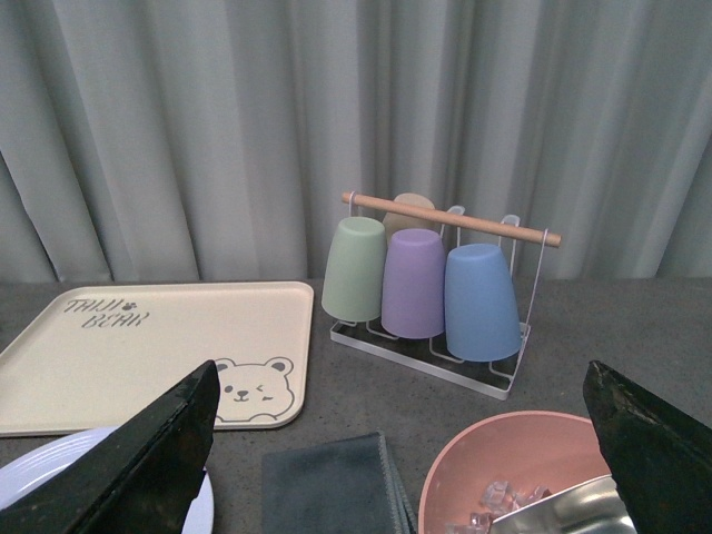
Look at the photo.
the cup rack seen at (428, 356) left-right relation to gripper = Right
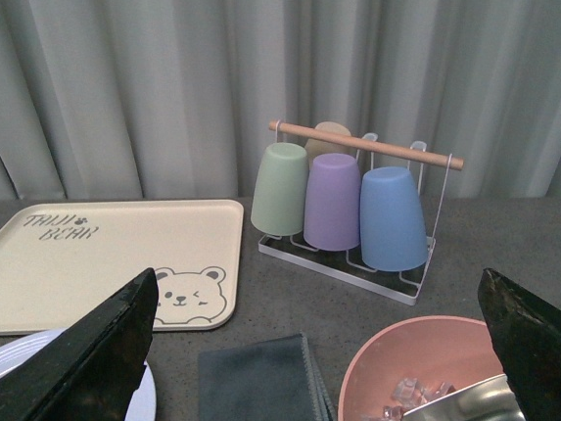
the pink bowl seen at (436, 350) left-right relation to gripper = Right
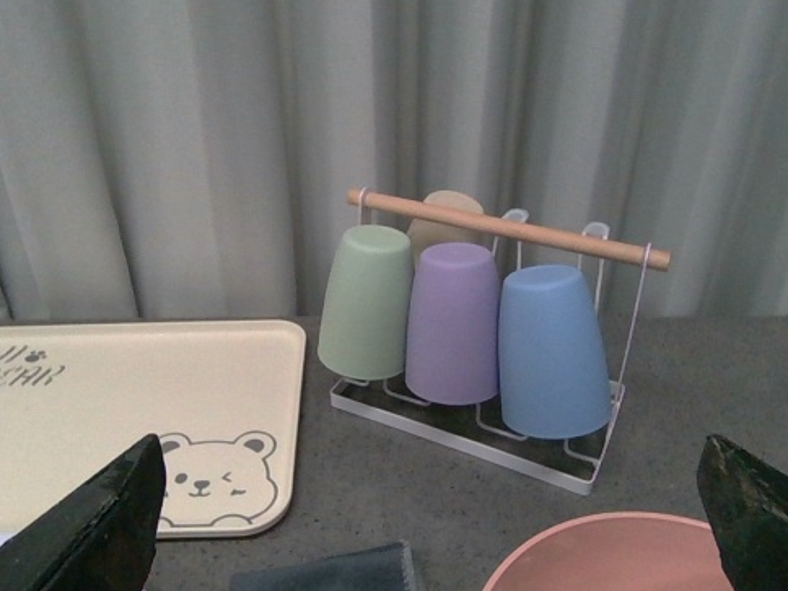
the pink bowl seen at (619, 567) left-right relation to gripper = Right
